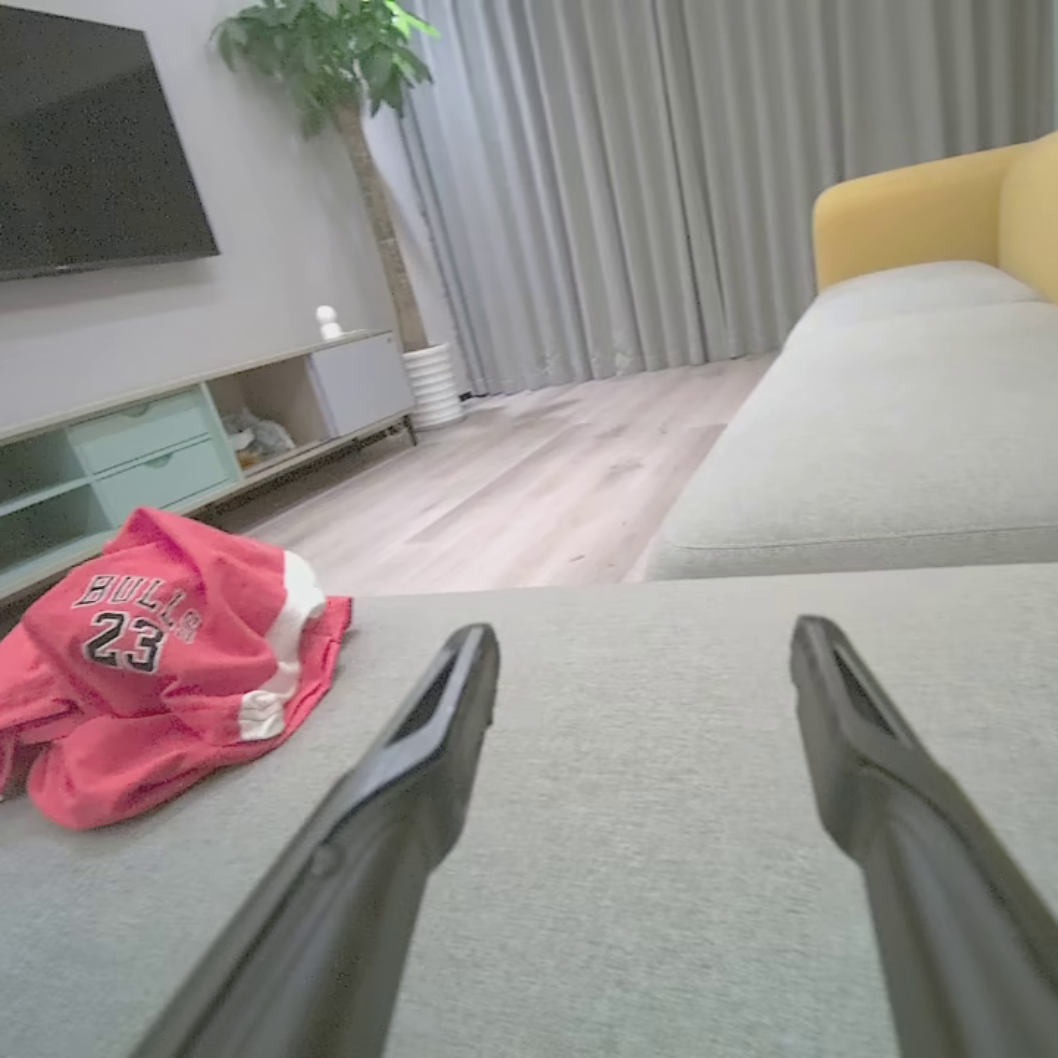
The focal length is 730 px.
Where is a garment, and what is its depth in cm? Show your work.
Pixel: (153, 678)
Edges: (48, 592), (211, 772)
Size in the image = √((211 − 48)² + (772 − 592)²) = 243 px
Physical size ≈ 12.3 cm
Distance from the camera = focal length × physical size ÷ size in the image = 730 × 12.3 ÷ 243 = 37.0 cm
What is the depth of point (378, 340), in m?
2.905
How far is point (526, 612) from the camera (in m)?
0.478
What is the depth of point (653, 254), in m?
3.566
